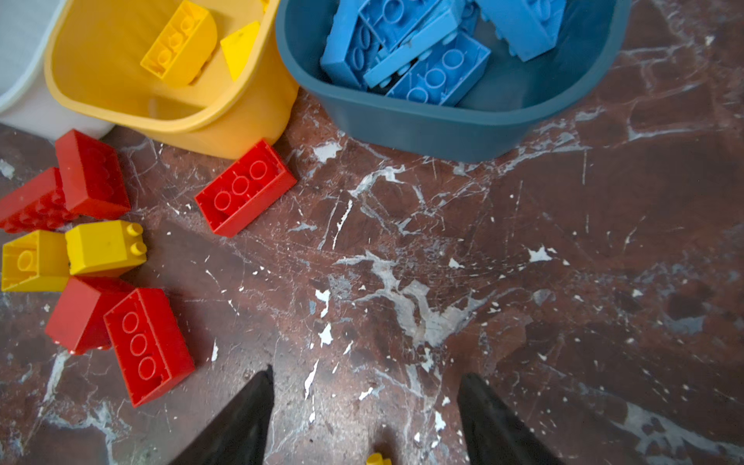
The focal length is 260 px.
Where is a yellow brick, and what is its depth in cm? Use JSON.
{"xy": [107, 249], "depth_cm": 19.3}
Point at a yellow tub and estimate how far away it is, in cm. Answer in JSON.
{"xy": [213, 117], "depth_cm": 14.1}
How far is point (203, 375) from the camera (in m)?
0.18
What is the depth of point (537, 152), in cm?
17.0
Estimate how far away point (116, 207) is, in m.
0.21
